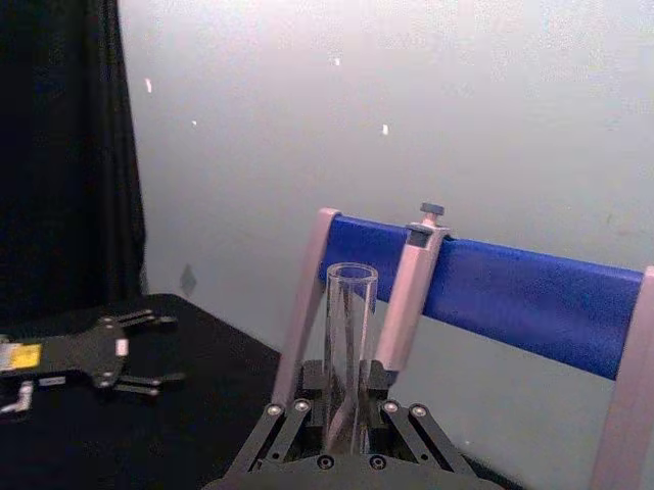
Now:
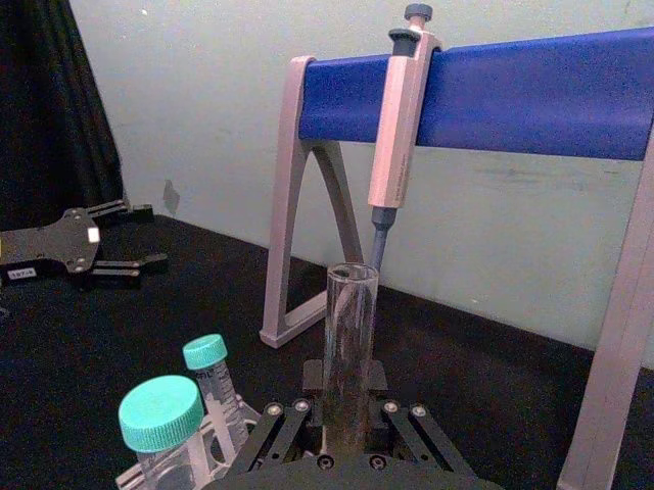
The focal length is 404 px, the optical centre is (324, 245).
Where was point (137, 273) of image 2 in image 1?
[156, 391]
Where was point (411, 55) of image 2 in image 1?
[423, 246]
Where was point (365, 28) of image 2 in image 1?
[386, 180]
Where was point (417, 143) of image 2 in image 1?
[424, 313]
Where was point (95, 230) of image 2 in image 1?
[123, 341]
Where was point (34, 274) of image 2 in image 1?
[63, 381]
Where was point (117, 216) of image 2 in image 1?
[143, 326]
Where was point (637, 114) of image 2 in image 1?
[608, 339]
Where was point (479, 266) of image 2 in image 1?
[474, 407]
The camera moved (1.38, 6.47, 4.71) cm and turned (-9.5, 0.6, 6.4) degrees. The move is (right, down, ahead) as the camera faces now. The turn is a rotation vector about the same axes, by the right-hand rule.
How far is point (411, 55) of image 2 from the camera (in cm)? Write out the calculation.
Match in image 1: (423, 246)
Lens distortion: small
Corrected for the turn = (423, 246) rotated by (9.5, -0.6, -6.4) degrees = (416, 168)
Parallax in y = 168 - 55 = 113 px
Pixels from centre = 168 - 245 = -77 px
Depth = (focal length · move down - pixels from centre · move ahead) / parallax = (404 · 6.47 - (-77) · 4.71) / 113 = (2613.88 - (-362.67)) / 113 = 2976.55 / 113 = 26.3 cm
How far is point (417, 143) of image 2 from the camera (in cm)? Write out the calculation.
Match in image 1: (424, 313)
Lens distortion: small
Corrected for the turn = (424, 313) rotated by (9.5, -0.6, -6.4) degrees = (422, 234)
Parallax in y = 234 - 143 = 91 px
Pixels from centre = 234 - 245 = -11 px
Depth = (focal length · move down - pixels from centre · move ahead) / parallax = (404 · 6.47 - (-11) · 4.71) / 91 = (2613.88 - (-51.81)) / 91 = 2665.69 / 91 = 29.3 cm
